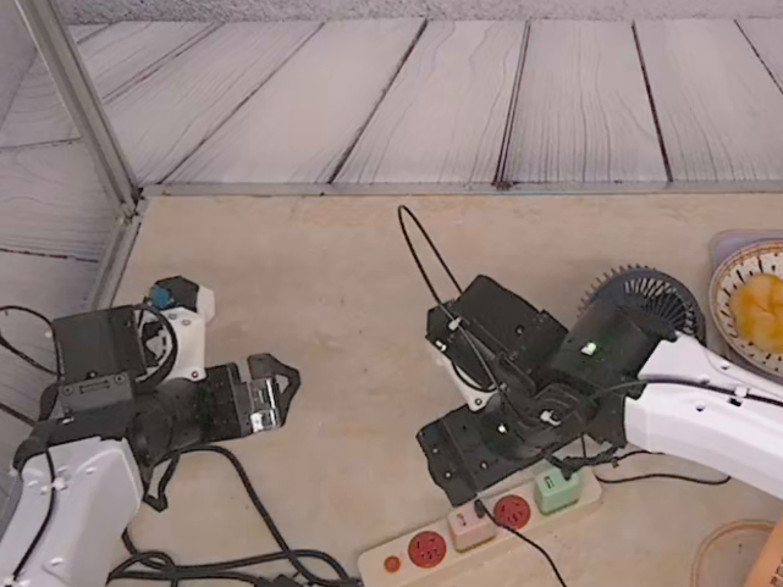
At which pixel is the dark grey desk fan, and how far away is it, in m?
(663, 302), 0.970 m
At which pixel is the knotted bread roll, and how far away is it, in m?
(771, 313), 1.054 m
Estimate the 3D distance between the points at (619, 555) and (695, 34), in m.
0.595
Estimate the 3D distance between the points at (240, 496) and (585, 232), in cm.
53.1
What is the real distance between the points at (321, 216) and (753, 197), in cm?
57.5
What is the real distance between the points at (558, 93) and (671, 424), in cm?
68.4
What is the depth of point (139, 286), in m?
1.145
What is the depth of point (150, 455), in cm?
65.7
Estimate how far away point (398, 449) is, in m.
0.992
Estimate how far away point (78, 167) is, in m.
1.176
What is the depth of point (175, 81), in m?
1.148
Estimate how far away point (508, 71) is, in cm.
113.2
